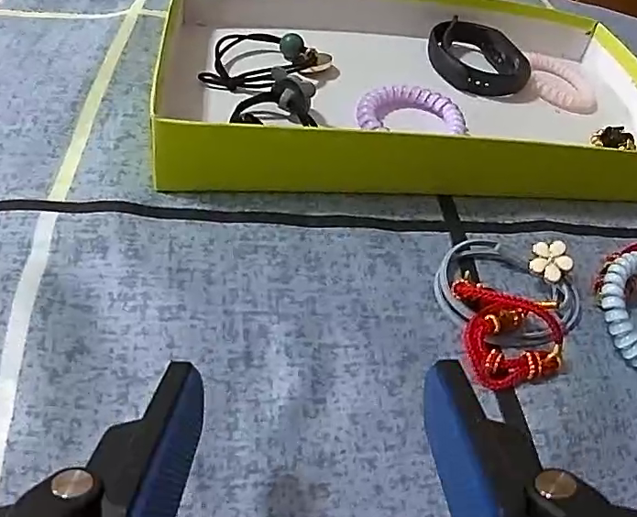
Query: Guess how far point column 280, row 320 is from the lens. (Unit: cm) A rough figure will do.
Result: Approximately 18 cm
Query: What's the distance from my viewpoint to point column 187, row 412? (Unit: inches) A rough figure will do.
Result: Approximately 4 in
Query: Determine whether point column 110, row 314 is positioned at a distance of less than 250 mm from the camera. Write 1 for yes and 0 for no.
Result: 1
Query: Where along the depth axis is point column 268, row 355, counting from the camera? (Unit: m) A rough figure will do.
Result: Approximately 0.17 m
